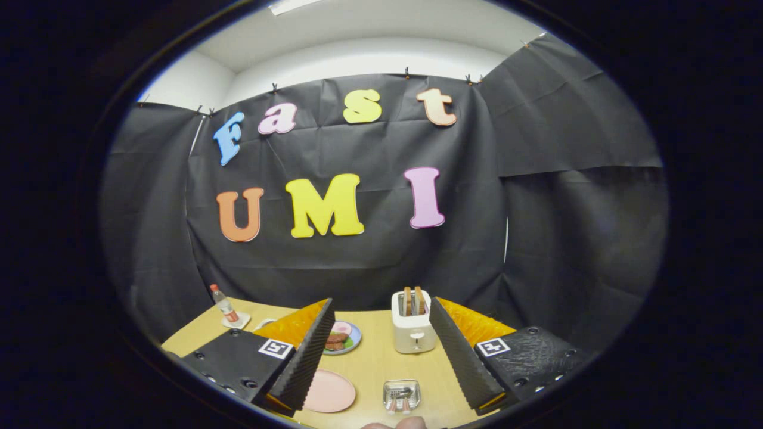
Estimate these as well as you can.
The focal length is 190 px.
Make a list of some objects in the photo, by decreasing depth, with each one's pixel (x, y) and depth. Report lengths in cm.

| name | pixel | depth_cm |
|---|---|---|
| pink foam letter | [427, 214] | 85.3 |
| yellow foam letter | [362, 107] | 84.9 |
| yellow foam letter | [339, 202] | 84.0 |
| pink foam letter | [279, 118] | 79.3 |
| pink plate | [340, 326] | 58.2 |
| white toaster | [414, 333] | 40.8 |

